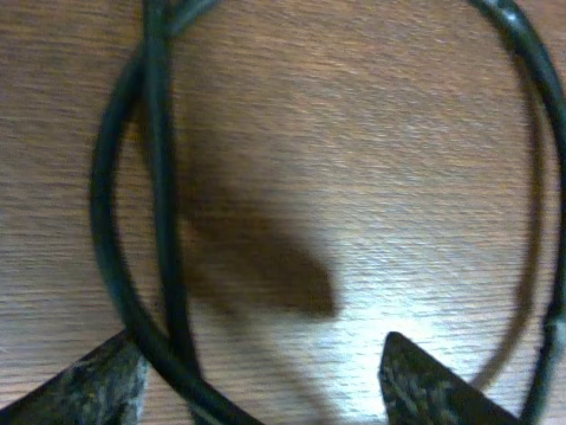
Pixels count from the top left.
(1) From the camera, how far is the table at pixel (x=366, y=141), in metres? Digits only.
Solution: 0.105
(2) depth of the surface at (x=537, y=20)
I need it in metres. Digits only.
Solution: 0.110
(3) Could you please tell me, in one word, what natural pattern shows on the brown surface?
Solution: Woodgrain
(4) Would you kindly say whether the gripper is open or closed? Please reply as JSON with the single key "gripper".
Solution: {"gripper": "open"}
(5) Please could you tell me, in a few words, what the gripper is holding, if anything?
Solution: Nothing is being held
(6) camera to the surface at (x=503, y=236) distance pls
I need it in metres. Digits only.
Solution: 0.120
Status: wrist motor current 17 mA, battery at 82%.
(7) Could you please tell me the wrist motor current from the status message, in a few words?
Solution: 17 mA
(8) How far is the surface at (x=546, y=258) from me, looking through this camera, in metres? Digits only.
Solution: 0.125
